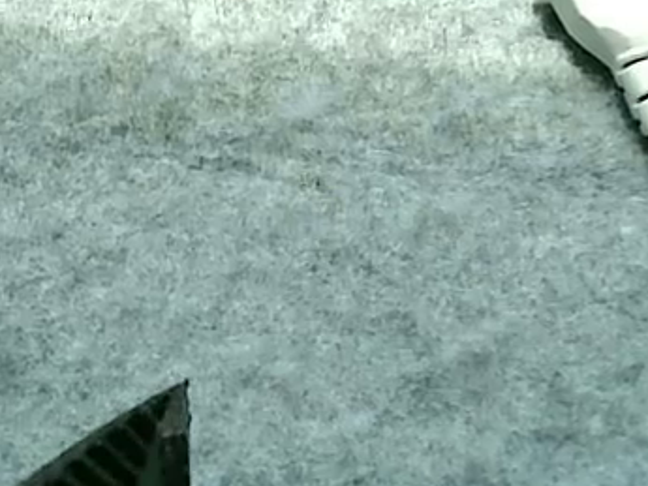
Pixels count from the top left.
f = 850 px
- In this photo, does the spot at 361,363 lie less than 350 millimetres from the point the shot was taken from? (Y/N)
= Y
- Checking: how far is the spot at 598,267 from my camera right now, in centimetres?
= 16.3
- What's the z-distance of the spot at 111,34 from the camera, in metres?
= 0.177
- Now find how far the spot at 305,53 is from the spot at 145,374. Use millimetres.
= 73
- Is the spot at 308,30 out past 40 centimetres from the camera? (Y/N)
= N
